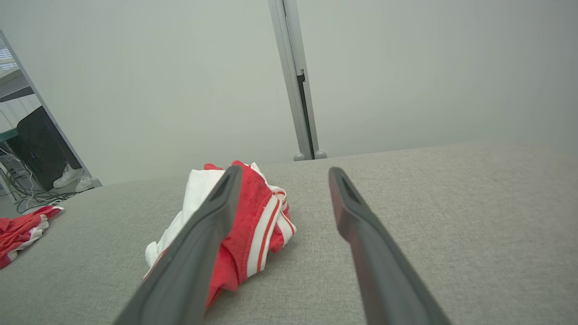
> Where along the depth axis is the spot at pixel (104,296), counting from the camera (inches)? Number only.
9.2
> Quick one: depth of the spot at pixel (63,182) (inches)? Number only.
62.3
> Let me know the depth of the spot at pixel (282,220). Use inches. Number only.
8.7
> In this picture, how far from the camera is the spot at pixel (162,205) (inches)? Number only.
14.9
> Which is nearer in depth, the spot at pixel (271,228) or the spot at pixel (167,181)?
spot at pixel (271,228)
> What's the camera depth reading for the spot at pixel (402,238) (inches)? Number only.
8.8
